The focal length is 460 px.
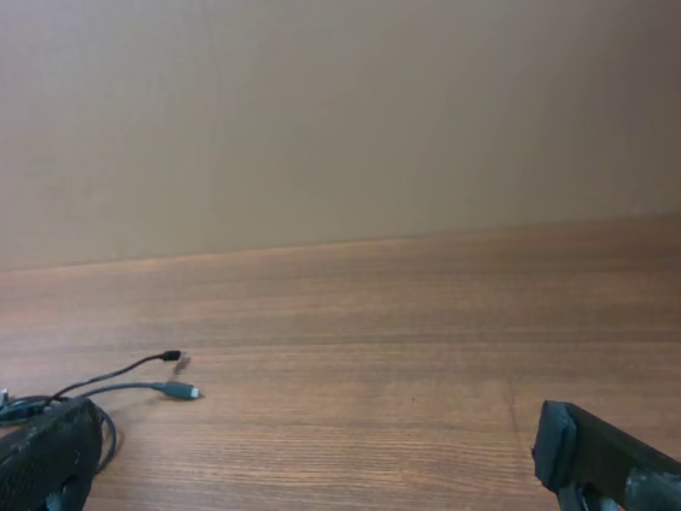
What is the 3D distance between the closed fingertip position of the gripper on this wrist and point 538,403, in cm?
28.7

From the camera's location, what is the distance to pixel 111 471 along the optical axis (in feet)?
1.075

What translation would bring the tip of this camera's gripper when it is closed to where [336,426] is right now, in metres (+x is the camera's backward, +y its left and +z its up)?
(-0.244, 0.000, -0.091)

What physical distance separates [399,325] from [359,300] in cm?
6.6

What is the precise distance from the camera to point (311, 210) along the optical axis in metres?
0.628

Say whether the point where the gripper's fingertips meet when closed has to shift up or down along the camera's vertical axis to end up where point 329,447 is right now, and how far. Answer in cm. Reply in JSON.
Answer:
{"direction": "down", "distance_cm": 10.0}

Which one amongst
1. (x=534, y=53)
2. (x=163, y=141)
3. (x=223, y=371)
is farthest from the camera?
(x=163, y=141)

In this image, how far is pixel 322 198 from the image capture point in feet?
2.029

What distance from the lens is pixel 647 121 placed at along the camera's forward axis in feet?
1.734

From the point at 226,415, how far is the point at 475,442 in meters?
0.190

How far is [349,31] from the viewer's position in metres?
0.520

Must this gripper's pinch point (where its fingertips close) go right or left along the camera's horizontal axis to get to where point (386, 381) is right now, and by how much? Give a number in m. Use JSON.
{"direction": "right", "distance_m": 0.040}

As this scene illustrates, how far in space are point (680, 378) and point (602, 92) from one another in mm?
331

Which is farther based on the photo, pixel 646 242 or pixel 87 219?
pixel 87 219

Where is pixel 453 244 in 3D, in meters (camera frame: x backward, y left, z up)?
(-0.586, -0.142, 0.013)

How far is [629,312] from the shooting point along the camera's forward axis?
0.411 m

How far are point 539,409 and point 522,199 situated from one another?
32.9cm

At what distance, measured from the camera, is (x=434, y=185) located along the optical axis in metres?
0.593

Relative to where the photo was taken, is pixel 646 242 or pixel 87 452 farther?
pixel 646 242

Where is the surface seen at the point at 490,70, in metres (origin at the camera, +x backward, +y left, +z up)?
(-0.523, -0.169, 0.209)

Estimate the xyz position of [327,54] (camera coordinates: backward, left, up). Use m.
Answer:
(-0.534, 0.016, 0.234)

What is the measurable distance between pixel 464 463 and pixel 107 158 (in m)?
0.587

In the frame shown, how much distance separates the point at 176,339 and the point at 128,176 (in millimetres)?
286

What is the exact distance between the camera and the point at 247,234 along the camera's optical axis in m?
0.658

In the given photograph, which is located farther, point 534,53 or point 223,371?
point 534,53

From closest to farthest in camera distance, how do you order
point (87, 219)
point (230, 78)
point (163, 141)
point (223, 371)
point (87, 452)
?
1. point (87, 452)
2. point (223, 371)
3. point (230, 78)
4. point (163, 141)
5. point (87, 219)

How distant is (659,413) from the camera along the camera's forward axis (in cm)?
31.0
